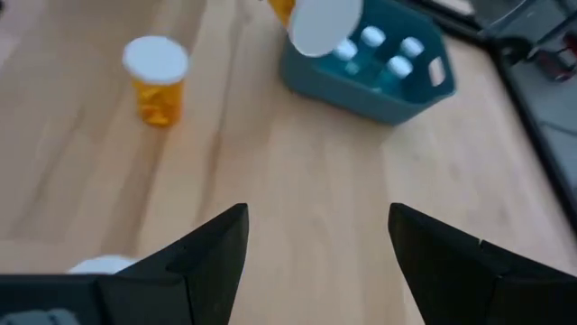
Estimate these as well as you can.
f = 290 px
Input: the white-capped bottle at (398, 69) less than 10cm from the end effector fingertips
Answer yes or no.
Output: No
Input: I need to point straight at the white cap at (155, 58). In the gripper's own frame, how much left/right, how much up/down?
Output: Left: 112mm, up: 54mm
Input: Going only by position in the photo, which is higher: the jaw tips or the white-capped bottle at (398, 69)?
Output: The white-capped bottle at (398, 69)
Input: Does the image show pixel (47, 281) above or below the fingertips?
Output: Below
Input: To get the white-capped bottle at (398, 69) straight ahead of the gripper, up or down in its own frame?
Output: Up
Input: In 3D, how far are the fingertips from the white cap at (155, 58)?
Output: 185mm
